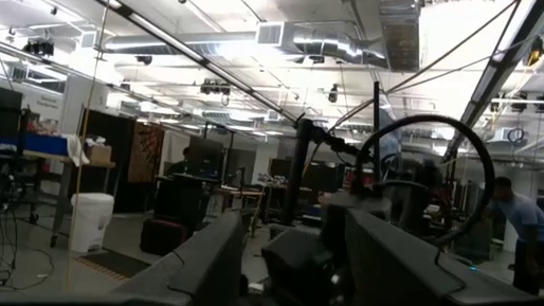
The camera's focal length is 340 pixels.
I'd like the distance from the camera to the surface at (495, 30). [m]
Depth: 3.50 m.
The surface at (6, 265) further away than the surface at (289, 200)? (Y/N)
Y.
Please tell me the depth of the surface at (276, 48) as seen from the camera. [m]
4.11 m from the camera.
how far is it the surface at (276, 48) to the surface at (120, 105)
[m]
That's roughly 2.90 m.
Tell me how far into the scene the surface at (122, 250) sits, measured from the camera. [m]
3.93 m from the camera.
